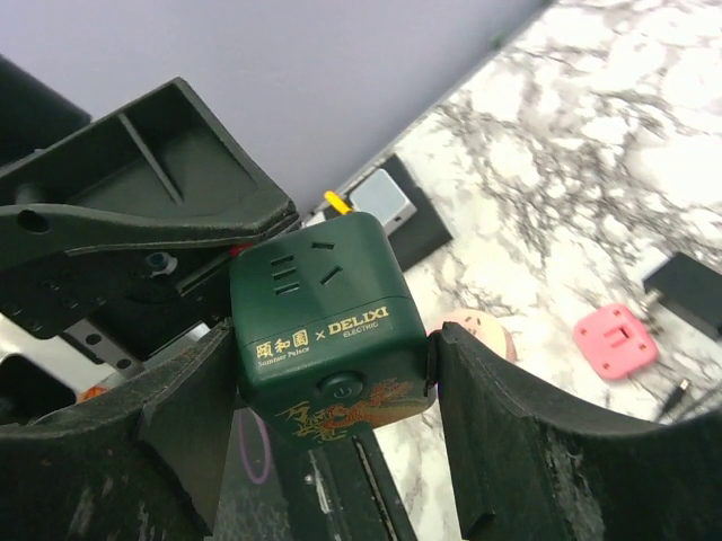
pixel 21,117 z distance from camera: 195 mm.
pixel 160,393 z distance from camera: 86 mm.
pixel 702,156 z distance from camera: 468 mm.
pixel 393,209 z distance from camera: 634 mm.
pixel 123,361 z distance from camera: 202 mm.
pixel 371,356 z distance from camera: 124 mm.
